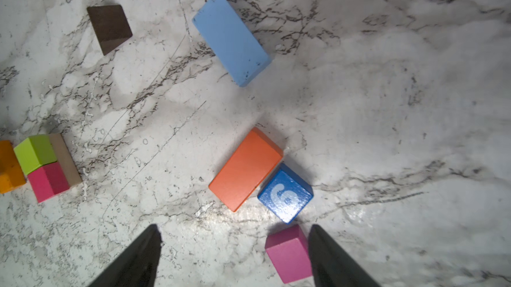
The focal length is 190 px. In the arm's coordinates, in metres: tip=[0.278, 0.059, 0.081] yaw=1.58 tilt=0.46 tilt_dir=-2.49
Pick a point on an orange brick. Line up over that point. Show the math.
Orange brick: pixel (255, 158)
Spot straight below the gripper: (254, 188)
Error right in the picture ≈ 0.001 m
Error up in the picture ≈ 0.022 m
Picture right, in the arm's axes = (cos(yaw), sin(yaw)) = (cos(1.58), sin(1.58)) = (-0.009, 1.000)
Picture up, in the arm's axes = (-sin(yaw), cos(yaw)) = (-1.000, -0.009)
Move = error right × picture right + error up × picture up = 0.001 × (-0.009, 1.000) + 0.022 × (-1.000, -0.009) = (-0.022, 0.001) m
New position = tip + move = (0.278, 0.059) + (-0.022, 0.001) = (0.256, 0.060) m
Distance to move = √((-0.022)² + 0.001²) = 0.022 m
Lined up to begin with (within 0.02 m)? 0.022 ≥ 0.02, so no
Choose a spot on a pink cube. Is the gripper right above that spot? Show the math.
Pink cube: pixel (286, 244)
Spot straight below the gripper: (254, 188)
Error right in the picture ≈ 0.025 m
Error up in the picture ≈ -0.039 m
Picture right, in the arm's axes = (cos(yaw), sin(yaw)) = (cos(1.58), sin(1.58)) = (-0.009, 1.000)
Picture up, in the arm's axes = (-sin(yaw), cos(yaw)) = (-1.000, -0.009)
Move = error right × picture right + error up × picture up = 0.025 × (-0.009, 1.000) + (-0.039) × (-1.000, -0.009) = (0.039, 0.025) m
New position = tip + move = (0.278, 0.059) + (0.039, 0.025) = (0.317, 0.084) m
Distance to move = √(0.039² + 0.025²) = 0.046 m
Lined up (within 0.02 m)? 0.046 ≥ 0.02, so no
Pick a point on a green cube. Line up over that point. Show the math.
Green cube: pixel (33, 152)
Spot straight below the gripper: (254, 188)
Error right in the picture ≈ -0.218 m
Error up in the picture ≈ 0.017 m
Picture right, in the arm's axes = (cos(yaw), sin(yaw)) = (cos(1.58), sin(1.58)) = (-0.009, 1.000)
Picture up, in the arm's axes = (-sin(yaw), cos(yaw)) = (-1.000, -0.009)
Move = error right × picture right + error up × picture up = -0.218 × (-0.009, 1.000) + 0.017 × (-1.000, -0.009) = (-0.015, -0.218) m
New position = tip + move = (0.278, 0.059) + (-0.015, -0.218) = (0.263, -0.159) m
Distance to move = √((-0.015)² + (-0.218)²) = 0.219 m
Lined up to begin with (within 0.02 m)? 0.219 ≥ 0.02, so no
